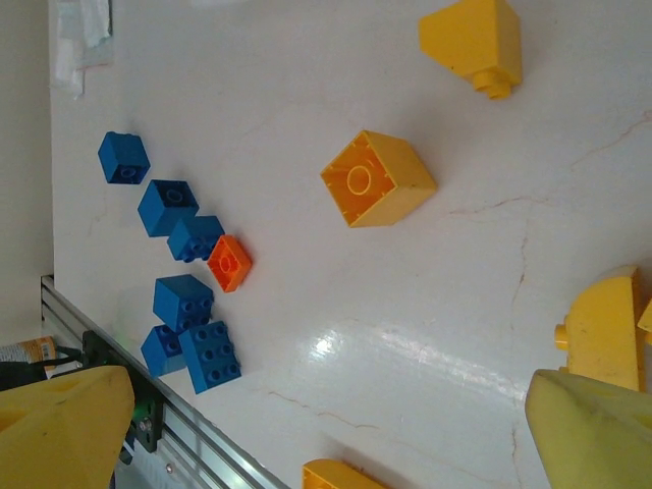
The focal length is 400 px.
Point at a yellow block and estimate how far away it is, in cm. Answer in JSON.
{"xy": [472, 36], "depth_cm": 15.2}
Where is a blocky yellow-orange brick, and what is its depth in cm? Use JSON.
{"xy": [377, 180], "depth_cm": 17.6}
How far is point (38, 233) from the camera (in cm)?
64.3
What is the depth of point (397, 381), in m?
0.222
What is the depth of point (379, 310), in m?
0.227
